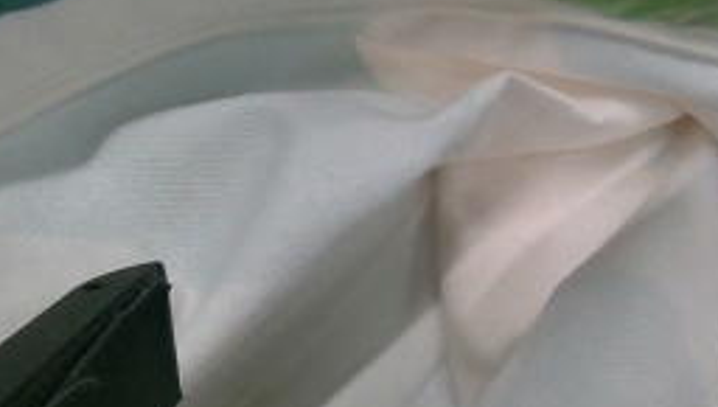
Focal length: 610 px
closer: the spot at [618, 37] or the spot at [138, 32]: spot at [138, 32]
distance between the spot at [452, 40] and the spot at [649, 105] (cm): 6.0
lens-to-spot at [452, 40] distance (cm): 17.4
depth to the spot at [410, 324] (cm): 17.0
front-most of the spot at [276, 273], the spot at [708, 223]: spot at [276, 273]
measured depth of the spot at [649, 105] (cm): 17.4
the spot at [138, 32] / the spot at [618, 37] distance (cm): 12.1
